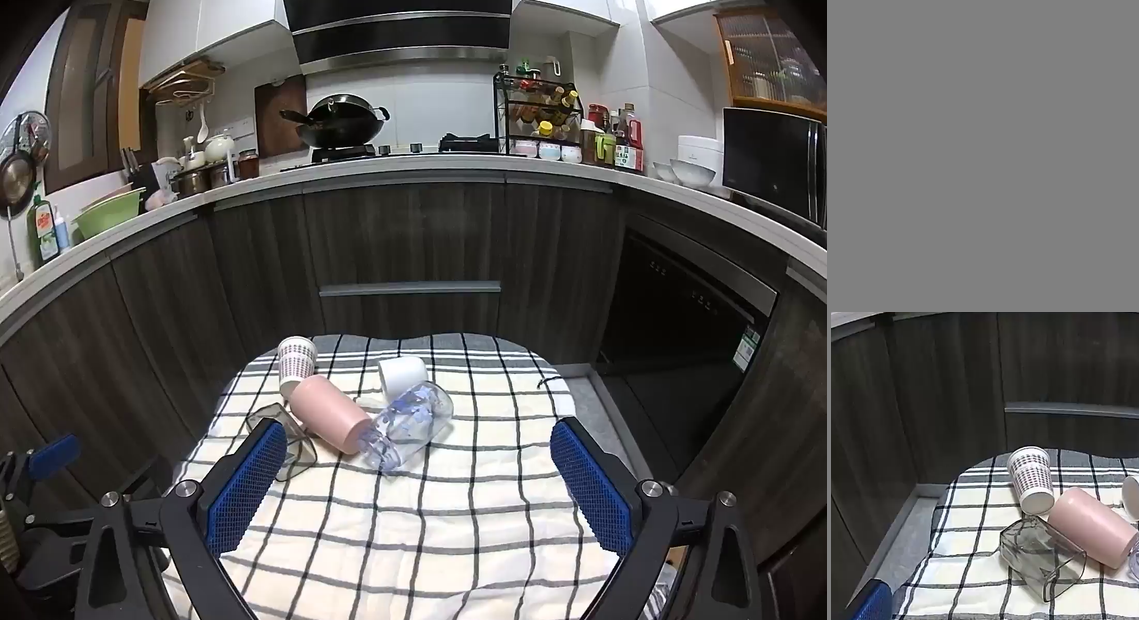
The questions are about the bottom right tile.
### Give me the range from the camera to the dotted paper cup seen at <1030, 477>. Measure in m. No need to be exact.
0.47

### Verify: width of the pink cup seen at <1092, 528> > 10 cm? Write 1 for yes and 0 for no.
0

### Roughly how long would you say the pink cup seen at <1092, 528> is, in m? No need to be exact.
0.12

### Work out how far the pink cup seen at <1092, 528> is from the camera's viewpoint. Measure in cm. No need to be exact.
38

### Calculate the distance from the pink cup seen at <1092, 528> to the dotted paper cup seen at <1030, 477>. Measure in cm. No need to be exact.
13

